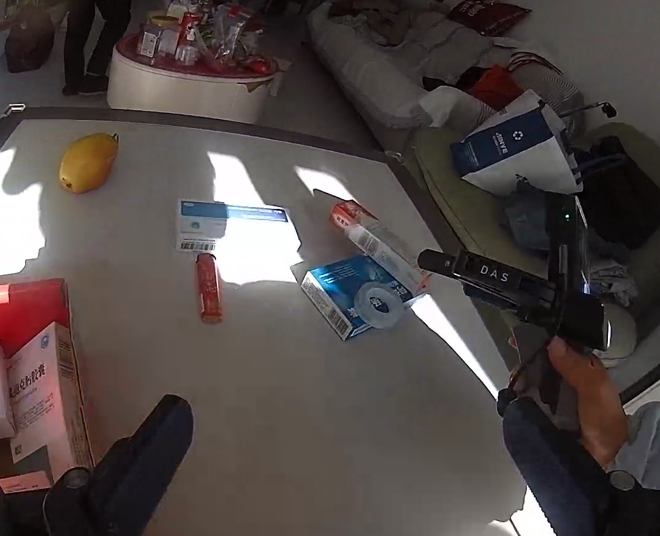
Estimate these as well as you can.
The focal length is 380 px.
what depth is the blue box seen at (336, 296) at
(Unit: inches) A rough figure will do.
14 in
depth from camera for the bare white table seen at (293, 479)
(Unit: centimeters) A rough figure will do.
25 cm
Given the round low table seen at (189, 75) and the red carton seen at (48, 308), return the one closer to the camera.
The red carton
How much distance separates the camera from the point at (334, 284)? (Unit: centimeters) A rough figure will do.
36 cm
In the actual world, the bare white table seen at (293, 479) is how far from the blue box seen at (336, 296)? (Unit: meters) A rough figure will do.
0.17 m
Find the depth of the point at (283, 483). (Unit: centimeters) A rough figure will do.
24 cm
